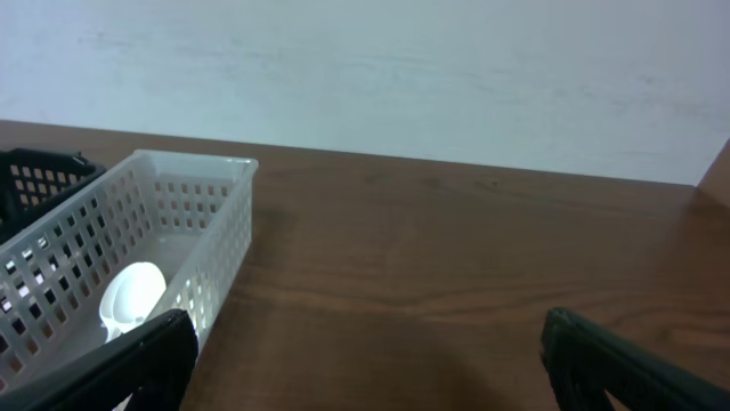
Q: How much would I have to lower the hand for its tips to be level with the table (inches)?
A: 6.9 inches
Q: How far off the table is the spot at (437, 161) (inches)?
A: 0.0 inches
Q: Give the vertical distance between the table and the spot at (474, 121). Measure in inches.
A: 2.9 inches
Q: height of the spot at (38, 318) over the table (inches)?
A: 1.1 inches
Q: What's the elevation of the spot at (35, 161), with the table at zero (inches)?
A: 3.5 inches
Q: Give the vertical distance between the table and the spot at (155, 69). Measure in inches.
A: 4.4 inches
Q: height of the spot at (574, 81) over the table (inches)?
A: 5.9 inches
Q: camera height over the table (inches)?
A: 10.0 inches
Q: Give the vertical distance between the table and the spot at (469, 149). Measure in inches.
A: 1.0 inches
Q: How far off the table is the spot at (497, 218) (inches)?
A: 0.0 inches
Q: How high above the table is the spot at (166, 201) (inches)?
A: 1.8 inches
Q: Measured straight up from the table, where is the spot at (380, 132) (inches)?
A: 1.6 inches
